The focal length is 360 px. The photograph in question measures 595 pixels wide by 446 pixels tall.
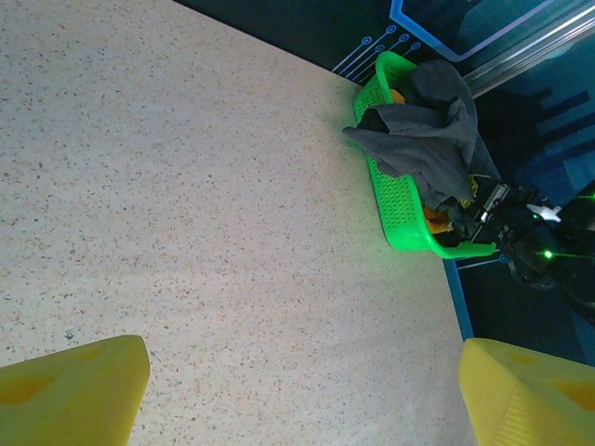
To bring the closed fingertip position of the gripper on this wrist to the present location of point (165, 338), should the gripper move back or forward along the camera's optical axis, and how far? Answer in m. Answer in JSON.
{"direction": "forward", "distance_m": 0.254}

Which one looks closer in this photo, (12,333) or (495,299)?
(12,333)

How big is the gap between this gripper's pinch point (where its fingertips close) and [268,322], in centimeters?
34.4

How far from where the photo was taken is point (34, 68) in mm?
345

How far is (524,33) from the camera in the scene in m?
0.652

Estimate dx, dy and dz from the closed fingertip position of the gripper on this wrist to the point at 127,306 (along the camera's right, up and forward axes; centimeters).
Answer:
(-15.9, -4.3, 24.1)

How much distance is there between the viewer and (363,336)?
519 millimetres

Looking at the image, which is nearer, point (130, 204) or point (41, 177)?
point (41, 177)

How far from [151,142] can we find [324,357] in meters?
0.333

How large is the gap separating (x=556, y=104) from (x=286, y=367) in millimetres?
659

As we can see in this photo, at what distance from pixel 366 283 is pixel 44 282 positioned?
41.2 centimetres

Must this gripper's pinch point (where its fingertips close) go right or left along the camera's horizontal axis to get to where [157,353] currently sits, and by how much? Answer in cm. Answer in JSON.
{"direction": "left", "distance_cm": 13.3}

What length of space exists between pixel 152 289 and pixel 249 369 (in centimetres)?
13.6

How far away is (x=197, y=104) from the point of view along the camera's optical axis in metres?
0.455

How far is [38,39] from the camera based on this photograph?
355 mm

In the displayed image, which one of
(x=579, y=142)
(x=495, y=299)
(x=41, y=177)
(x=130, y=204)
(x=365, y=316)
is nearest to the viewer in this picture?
(x=41, y=177)

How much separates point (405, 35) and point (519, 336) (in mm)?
586

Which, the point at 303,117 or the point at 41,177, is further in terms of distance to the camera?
the point at 303,117

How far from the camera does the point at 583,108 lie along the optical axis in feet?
2.039

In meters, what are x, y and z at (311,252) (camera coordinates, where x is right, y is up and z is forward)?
(0.020, -0.041, 0.504)

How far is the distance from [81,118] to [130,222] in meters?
0.115

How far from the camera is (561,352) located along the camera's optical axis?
2.039ft

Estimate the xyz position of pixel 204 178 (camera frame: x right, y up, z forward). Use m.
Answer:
(-0.110, 0.052, 0.429)

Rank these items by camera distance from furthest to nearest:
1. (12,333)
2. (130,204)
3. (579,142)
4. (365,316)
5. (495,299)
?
(495,299) → (579,142) → (365,316) → (130,204) → (12,333)

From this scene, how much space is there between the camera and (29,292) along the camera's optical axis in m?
0.291

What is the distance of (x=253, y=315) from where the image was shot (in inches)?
16.33

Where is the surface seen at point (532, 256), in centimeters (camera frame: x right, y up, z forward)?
(28.5, -4.2, 43.5)
